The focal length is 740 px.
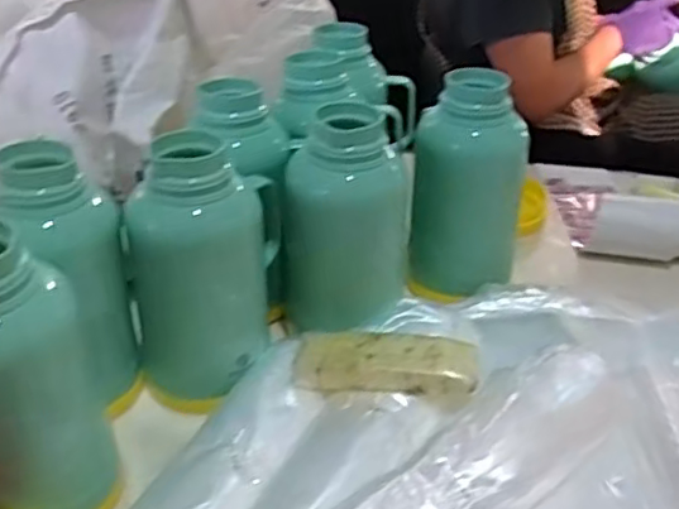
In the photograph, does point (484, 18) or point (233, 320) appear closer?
point (233, 320)

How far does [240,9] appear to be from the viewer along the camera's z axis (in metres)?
1.166

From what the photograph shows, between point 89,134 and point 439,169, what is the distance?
0.398 meters

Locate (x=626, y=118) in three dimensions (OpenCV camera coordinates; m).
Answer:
(0.608, -0.289, 1.571)

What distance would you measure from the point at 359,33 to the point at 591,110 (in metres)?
0.699

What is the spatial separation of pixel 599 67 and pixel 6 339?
48.08 inches

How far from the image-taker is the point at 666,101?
1493 millimetres

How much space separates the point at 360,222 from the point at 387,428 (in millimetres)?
227

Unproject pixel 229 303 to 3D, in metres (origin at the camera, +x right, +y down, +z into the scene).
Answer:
(-0.108, 0.048, 0.729)

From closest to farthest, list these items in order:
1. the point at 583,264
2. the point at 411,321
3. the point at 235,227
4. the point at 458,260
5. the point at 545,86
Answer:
the point at 235,227 → the point at 411,321 → the point at 458,260 → the point at 583,264 → the point at 545,86

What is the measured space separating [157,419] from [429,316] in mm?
296

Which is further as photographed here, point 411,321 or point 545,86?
point 545,86

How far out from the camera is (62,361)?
0.573 metres

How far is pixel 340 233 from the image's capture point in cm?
79.0

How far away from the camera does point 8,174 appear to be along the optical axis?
2.072 ft

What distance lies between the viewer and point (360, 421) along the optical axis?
0.671 meters

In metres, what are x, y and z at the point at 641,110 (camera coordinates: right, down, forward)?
(0.629, -0.300, 1.543)

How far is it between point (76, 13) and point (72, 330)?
443 millimetres

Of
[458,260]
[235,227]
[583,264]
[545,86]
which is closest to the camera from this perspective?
[235,227]

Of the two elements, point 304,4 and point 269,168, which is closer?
point 269,168

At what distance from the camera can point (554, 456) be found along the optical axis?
0.612 m

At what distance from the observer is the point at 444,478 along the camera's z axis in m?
0.579

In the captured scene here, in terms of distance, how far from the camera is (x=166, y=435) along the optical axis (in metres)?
0.726
